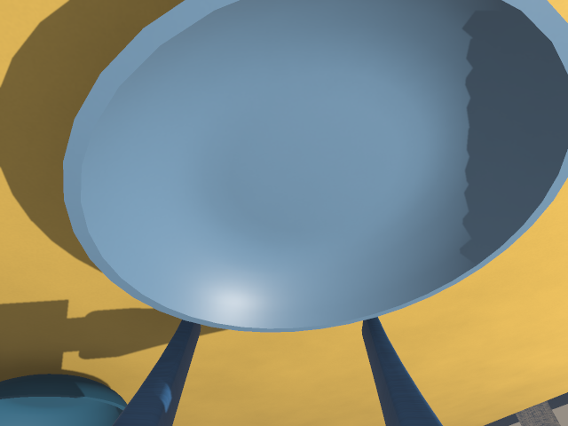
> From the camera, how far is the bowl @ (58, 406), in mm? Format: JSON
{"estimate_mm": 212}
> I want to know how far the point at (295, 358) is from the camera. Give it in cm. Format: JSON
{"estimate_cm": 21.4}
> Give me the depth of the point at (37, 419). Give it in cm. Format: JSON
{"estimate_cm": 21.3}
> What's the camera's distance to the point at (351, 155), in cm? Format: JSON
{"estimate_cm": 9.9}
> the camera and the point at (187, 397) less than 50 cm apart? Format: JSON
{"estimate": true}
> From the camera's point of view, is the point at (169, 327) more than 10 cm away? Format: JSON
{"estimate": true}
